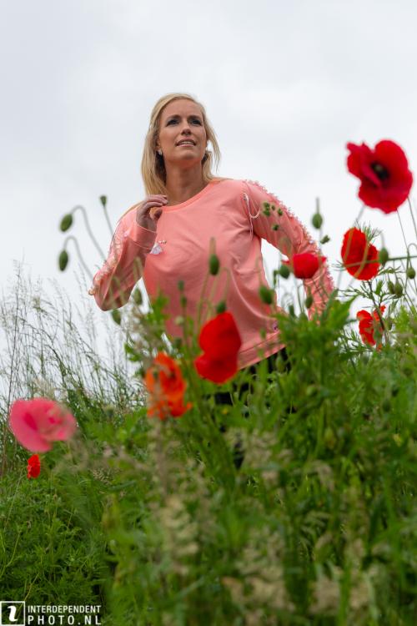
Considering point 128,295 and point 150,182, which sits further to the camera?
point 150,182

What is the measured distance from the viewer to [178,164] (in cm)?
309

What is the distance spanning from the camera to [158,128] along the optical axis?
3.31 m

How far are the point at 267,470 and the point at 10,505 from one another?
79.9 inches

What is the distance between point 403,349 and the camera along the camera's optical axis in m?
1.69

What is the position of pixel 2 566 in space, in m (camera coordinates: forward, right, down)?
(2.59, -0.66, 0.82)

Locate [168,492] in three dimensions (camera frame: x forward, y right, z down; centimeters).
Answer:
(115, -6, 26)

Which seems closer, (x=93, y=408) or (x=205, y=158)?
(x=205, y=158)

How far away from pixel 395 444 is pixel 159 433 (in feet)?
1.25

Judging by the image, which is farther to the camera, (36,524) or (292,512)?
(36,524)

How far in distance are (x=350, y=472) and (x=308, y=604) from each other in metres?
0.21

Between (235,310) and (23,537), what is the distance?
1039 millimetres

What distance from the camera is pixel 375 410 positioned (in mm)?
1310

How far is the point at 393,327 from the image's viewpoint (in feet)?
7.55

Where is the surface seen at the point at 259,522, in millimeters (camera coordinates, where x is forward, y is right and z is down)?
(1034, 66, 269)

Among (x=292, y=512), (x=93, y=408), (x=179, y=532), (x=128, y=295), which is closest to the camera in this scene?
(x=179, y=532)

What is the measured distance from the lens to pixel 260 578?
937mm

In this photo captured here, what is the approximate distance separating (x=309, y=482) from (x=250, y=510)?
29 cm

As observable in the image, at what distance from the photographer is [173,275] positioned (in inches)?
110

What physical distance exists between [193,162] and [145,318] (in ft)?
6.30

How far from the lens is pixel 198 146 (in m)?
3.09

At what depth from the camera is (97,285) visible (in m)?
2.43

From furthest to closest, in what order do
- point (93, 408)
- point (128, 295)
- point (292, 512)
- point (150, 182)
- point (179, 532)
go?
point (93, 408), point (150, 182), point (128, 295), point (292, 512), point (179, 532)
